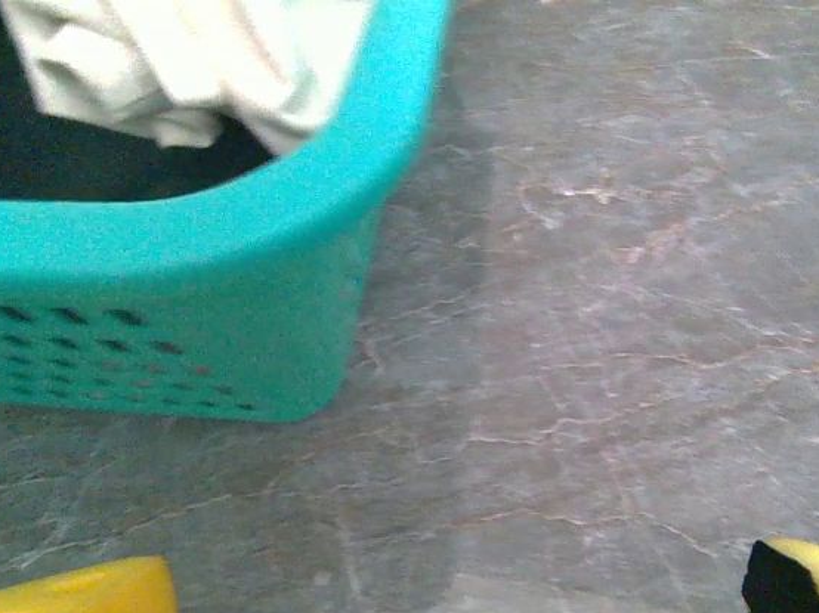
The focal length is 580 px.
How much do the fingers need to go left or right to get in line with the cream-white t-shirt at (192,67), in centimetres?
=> left 6.7 centimetres
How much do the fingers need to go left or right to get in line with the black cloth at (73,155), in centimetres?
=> left 11.2 centimetres
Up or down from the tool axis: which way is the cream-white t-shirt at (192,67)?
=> up
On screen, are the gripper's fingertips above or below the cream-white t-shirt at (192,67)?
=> below
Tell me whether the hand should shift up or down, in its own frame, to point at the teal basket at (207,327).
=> up
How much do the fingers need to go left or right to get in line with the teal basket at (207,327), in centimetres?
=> left 4.5 centimetres
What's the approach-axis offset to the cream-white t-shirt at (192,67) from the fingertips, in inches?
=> 3.6 inches
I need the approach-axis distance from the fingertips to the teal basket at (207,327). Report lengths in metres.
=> 0.025 metres
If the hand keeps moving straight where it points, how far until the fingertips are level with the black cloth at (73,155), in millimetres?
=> 104 millimetres
